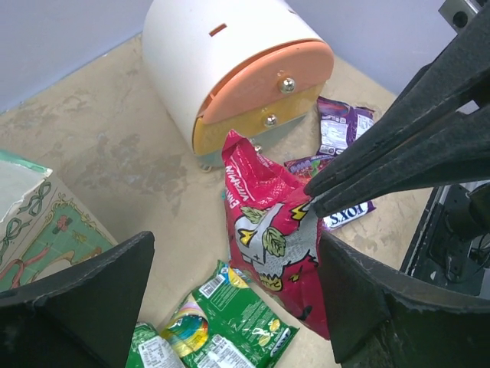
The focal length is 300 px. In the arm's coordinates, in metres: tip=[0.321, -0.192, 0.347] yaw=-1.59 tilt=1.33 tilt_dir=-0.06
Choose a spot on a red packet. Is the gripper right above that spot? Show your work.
Red packet: at (274, 230)
Spot straight below the gripper: (232, 236)
Error right in the picture: about 0.009 m
Error up in the picture: about -0.012 m, ignoring height (the point only appears above the landing spot because of the viewpoint)
Picture right, in the arm's axes = (cos(yaw), sin(yaw)) = (cos(-1.59), sin(-1.59)) = (-0.019, -1.000)
Picture up, in the arm's axes = (-sin(yaw), cos(yaw)) = (1.000, -0.019)
Move = error right * picture right + error up * picture up = 0.009 * (-0.019, -1.000) + (-0.012) * (1.000, -0.019) = (-0.012, -0.009) m
Goal = tip + move = (0.321, -0.192) + (-0.012, -0.009) = (0.309, -0.201) m
Length of the move = sqrt((-0.012)^2 + (-0.009)^2) = 0.015 m
Lined up (within 0.02 m)? 0.015 < 0.02, so yes
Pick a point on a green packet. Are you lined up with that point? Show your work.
Green packet: at (223, 327)
Spot straight below the gripper: (232, 236)
Error right in the picture: about 0.034 m, ignoring height (the point only appears left of the landing spot because of the viewpoint)
Error up in the picture: about -0.025 m
Picture right, in the arm's axes = (cos(yaw), sin(yaw)) = (cos(-1.59), sin(-1.59)) = (-0.019, -1.000)
Picture up, in the arm's axes = (-sin(yaw), cos(yaw)) = (1.000, -0.019)
Move = error right * picture right + error up * picture up = 0.034 * (-0.019, -1.000) + (-0.025) * (1.000, -0.019) = (-0.026, -0.034) m
Goal = tip + move = (0.321, -0.192) + (-0.026, -0.034) = (0.295, -0.226) m
Length of the move = sqrt((-0.026)^2 + (-0.034)^2) = 0.043 m
Lined up (within 0.02 m)? 0.043 >= 0.02, so no
